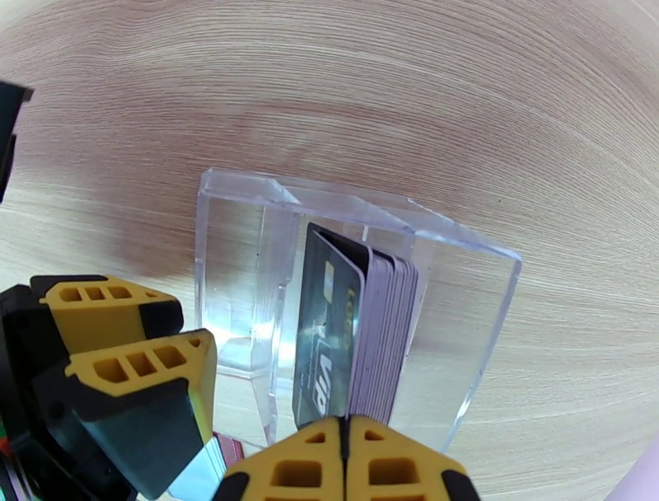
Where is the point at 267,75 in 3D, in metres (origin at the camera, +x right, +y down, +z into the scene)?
(-0.032, -0.079, 0.132)

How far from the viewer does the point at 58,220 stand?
14.9cm

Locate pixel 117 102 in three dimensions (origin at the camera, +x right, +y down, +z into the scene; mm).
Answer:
(-113, -78, 131)

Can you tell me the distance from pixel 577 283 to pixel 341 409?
153mm

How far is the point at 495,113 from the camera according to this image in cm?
13.6

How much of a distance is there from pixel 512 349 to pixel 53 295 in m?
0.22

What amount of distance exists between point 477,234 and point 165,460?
0.514 feet

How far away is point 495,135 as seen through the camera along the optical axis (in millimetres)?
139

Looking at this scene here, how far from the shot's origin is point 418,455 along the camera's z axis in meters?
0.07

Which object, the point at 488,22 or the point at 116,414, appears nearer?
the point at 116,414

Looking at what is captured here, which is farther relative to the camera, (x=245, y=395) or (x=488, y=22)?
(x=245, y=395)

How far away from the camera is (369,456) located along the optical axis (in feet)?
0.22

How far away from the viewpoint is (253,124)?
0.14 meters

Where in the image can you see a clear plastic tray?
[239,247]

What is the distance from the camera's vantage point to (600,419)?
196 mm

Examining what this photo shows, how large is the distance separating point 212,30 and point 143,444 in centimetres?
16.5

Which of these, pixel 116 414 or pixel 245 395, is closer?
pixel 116 414

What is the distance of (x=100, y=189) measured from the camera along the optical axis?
145mm
